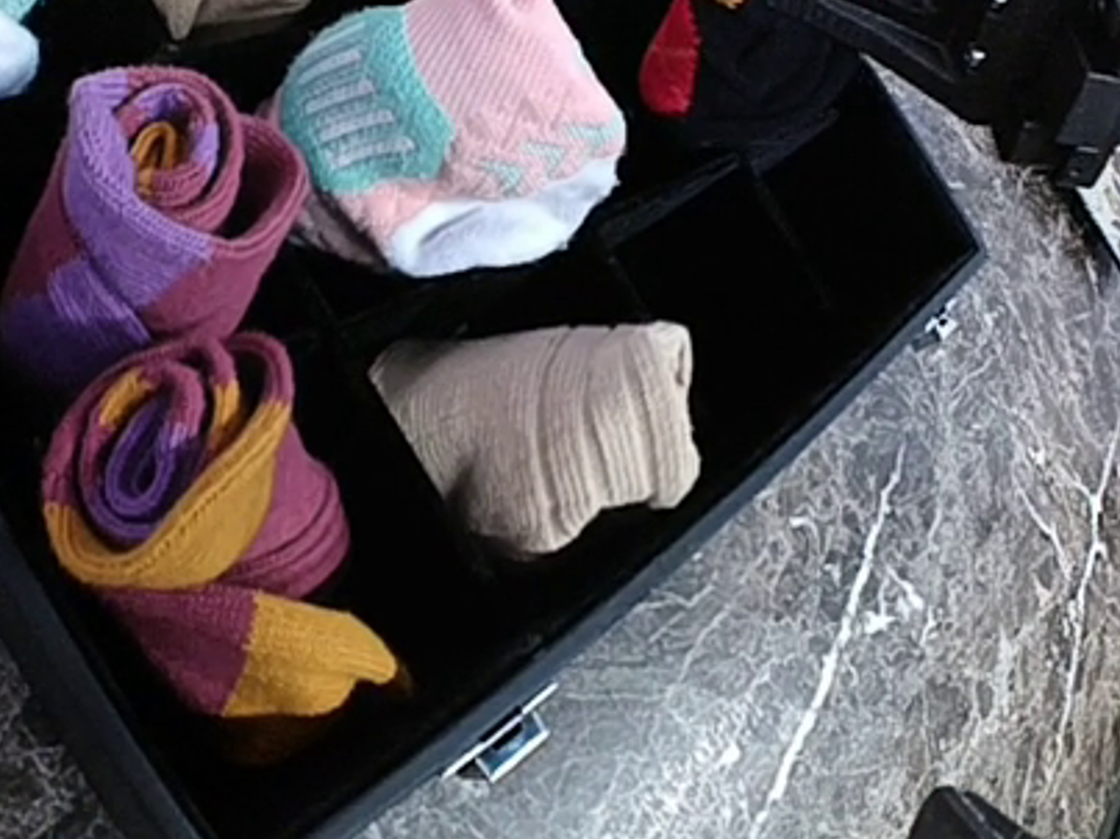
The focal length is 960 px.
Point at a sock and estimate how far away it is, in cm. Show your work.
Location: (548, 429)
Endpoints: (417, 453), (691, 428)
Span in pixels = √((691 - 417)² + (453 - 428)²) = 275 px
Physical span ≈ 6.2 cm
Distance from the camera = focal length · physical span / span in pixels = 960 · 6.2 / 275 = 21.6 cm
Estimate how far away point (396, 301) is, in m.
0.225
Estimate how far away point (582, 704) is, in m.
0.269
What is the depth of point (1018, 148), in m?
0.239
